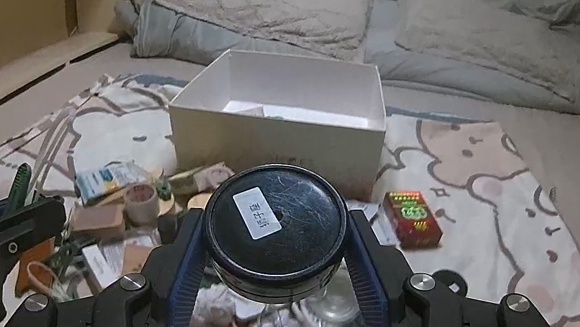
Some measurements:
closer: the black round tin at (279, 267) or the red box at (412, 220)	the black round tin
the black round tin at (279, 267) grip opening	4.4 cm
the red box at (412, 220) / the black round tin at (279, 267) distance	35.2 cm
